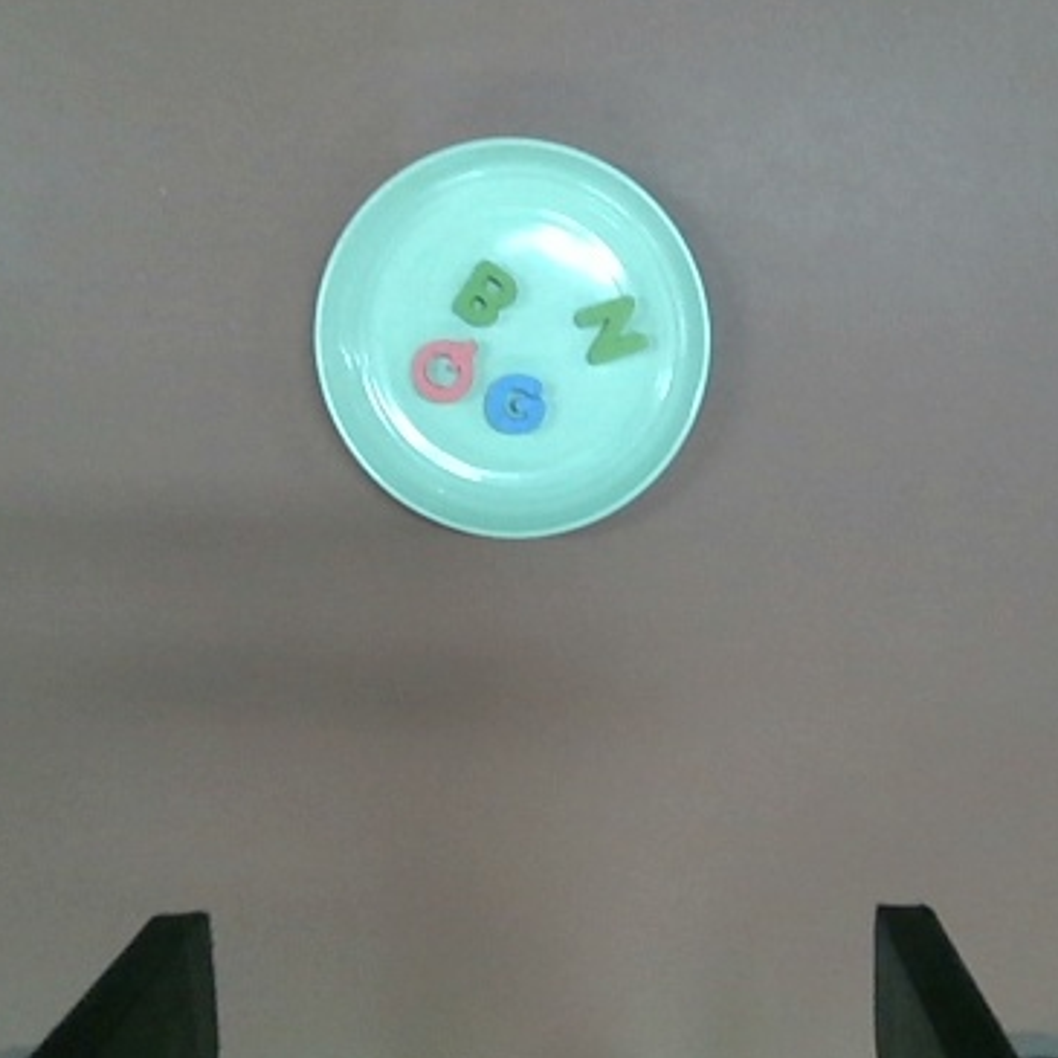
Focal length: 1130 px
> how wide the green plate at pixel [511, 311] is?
19.7 cm
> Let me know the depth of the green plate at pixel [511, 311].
58.2 cm
